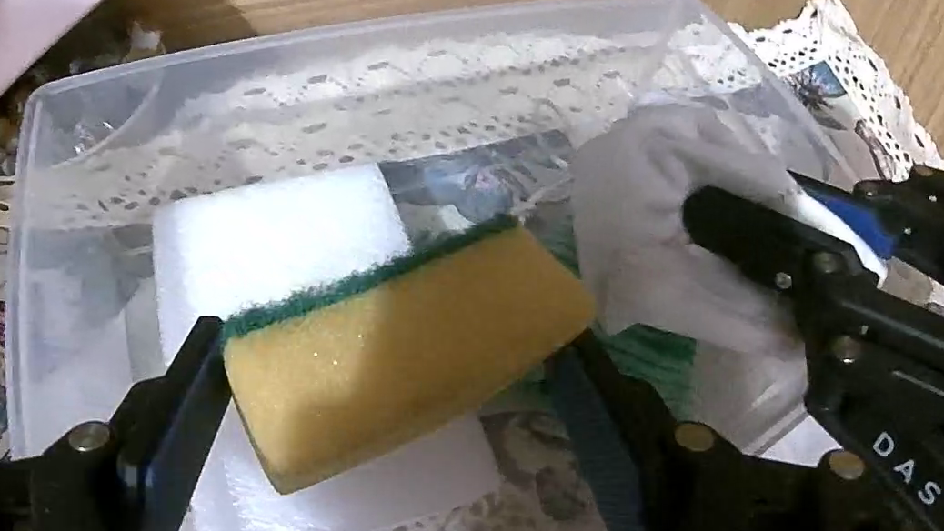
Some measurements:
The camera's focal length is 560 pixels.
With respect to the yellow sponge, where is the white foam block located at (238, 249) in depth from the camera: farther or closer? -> Farther.
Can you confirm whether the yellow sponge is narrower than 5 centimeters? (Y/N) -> Y.
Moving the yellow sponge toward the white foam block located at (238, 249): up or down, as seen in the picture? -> Up.
